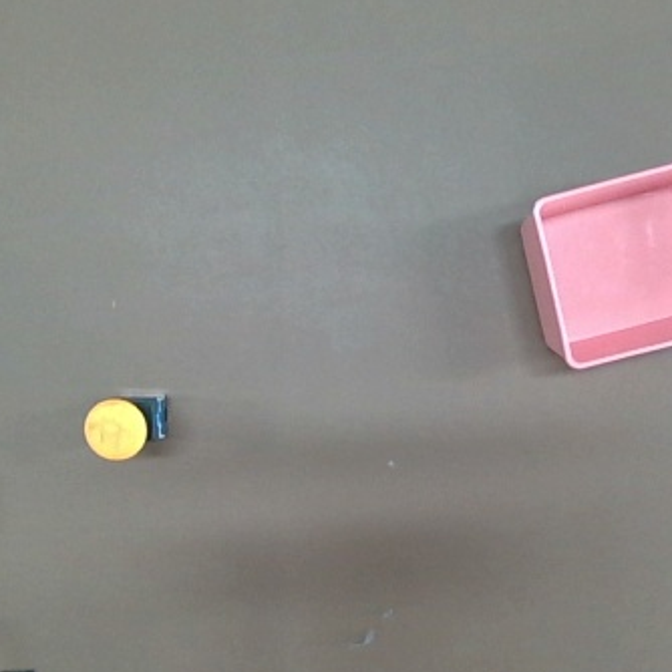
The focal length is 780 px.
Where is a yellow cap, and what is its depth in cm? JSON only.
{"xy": [113, 421], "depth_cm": 48.5}
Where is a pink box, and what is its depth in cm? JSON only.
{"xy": [658, 258], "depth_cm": 54.5}
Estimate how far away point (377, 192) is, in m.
0.543
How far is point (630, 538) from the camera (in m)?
0.571
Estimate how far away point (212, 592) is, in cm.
57.8
